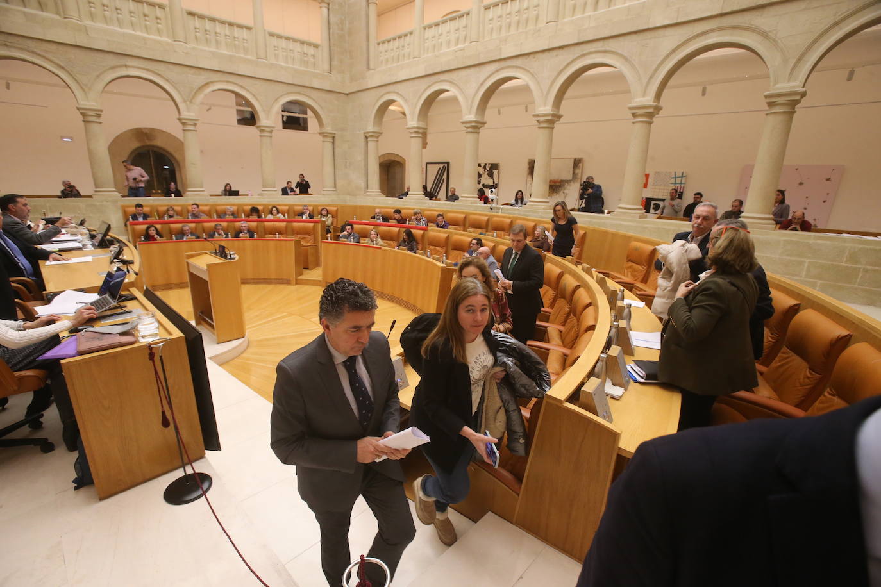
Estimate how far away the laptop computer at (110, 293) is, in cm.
291.8
